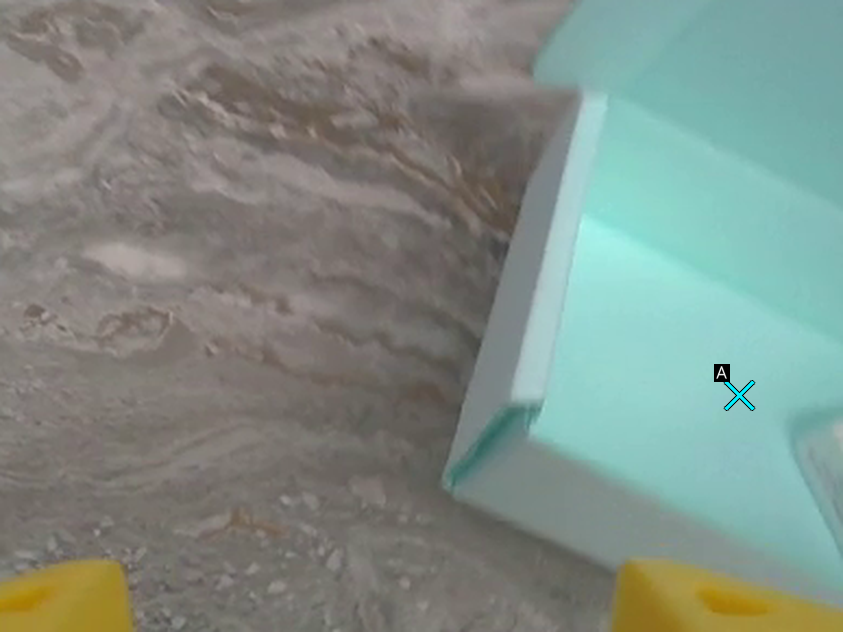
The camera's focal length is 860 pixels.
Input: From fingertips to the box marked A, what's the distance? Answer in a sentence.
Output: The distance separating the box marked A from the fingertips is 17.6 cm.
